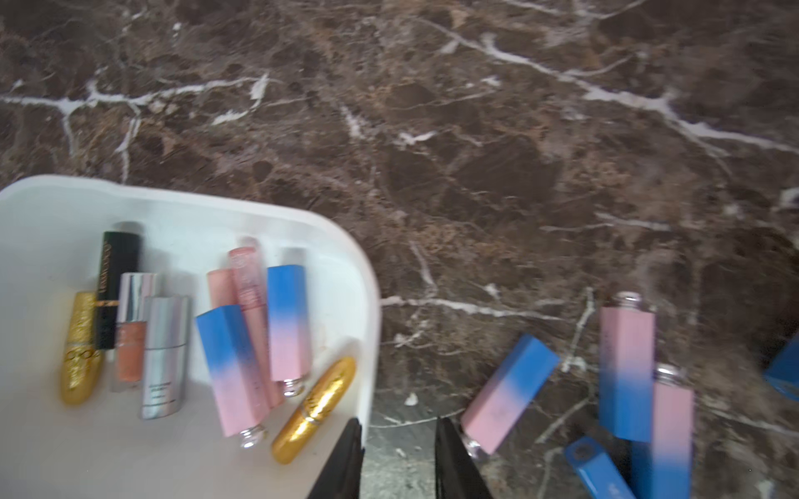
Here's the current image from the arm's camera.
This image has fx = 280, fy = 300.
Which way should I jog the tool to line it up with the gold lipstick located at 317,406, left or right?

Left.

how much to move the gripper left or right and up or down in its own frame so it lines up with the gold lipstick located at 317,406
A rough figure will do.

Left: 5 cm; down: 8 cm.

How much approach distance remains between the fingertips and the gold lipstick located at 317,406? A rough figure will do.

6 cm.

